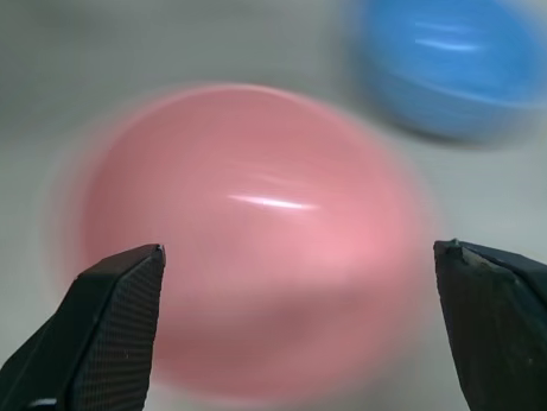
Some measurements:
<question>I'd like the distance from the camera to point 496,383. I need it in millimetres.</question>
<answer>~76 millimetres.</answer>
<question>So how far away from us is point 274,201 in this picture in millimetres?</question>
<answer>~229 millimetres.</answer>
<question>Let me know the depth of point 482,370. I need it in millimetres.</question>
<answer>~82 millimetres.</answer>
